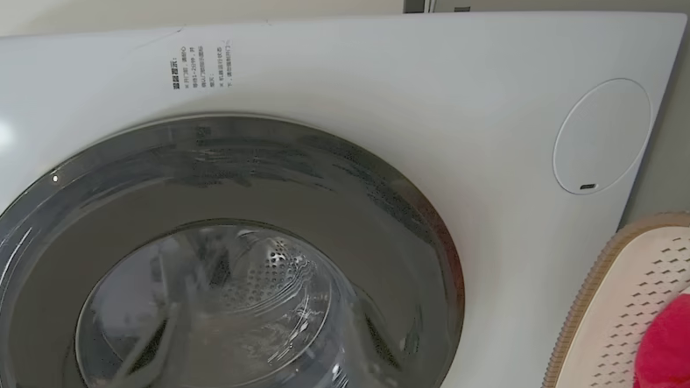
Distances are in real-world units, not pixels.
Measured point to point, the spot at 173,91 and the spot at 11,120 are 131 mm apart.
Along the optical axis, the spot at 503,376 is offset behind the spot at 630,296 by 148 mm.
The spot at 173,91 appears at a camera distance of 328 mm.
